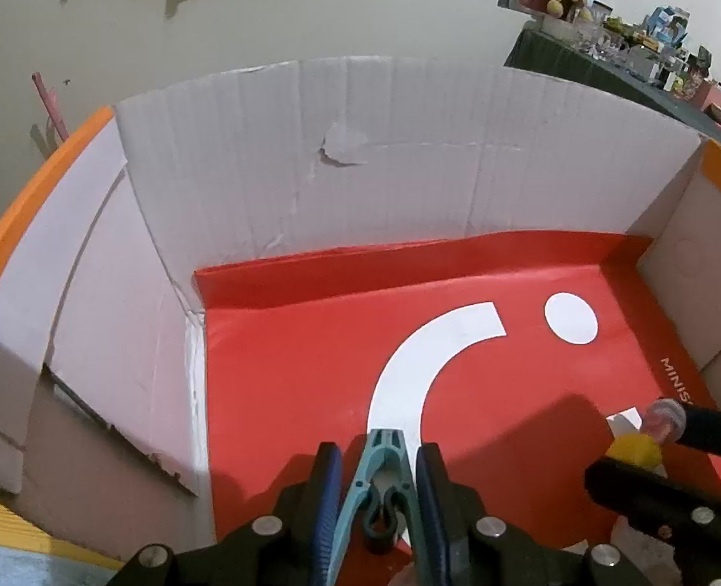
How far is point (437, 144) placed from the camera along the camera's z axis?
14.5 centimetres

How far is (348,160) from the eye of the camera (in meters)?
0.14

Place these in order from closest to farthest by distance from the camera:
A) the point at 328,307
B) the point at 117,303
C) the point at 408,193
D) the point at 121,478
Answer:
the point at 121,478 < the point at 117,303 < the point at 408,193 < the point at 328,307

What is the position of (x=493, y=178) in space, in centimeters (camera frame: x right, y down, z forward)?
(5.8, -5.3, 15.9)

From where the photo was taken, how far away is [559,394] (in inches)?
5.99

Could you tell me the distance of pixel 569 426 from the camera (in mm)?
142

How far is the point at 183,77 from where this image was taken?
970 mm

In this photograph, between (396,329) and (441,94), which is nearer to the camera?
(441,94)

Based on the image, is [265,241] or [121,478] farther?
[265,241]

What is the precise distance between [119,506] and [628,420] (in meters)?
0.20

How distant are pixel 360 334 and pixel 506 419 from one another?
74 millimetres

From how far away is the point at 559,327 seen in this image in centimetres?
17.7

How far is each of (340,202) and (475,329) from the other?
0.09m

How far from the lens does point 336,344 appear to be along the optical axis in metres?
0.17

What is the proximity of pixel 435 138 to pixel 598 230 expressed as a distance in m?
0.12

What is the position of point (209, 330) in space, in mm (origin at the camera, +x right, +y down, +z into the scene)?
(-71, 16, 170)

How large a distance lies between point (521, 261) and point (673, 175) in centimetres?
11.2

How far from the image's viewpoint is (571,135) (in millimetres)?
145

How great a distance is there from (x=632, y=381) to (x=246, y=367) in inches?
7.40

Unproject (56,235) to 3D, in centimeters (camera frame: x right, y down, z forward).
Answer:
(-6.9, -1.7, 6.7)

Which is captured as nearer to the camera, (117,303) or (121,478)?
(121,478)

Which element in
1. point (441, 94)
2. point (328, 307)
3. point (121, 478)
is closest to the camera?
point (121, 478)

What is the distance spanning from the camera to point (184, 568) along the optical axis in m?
0.06
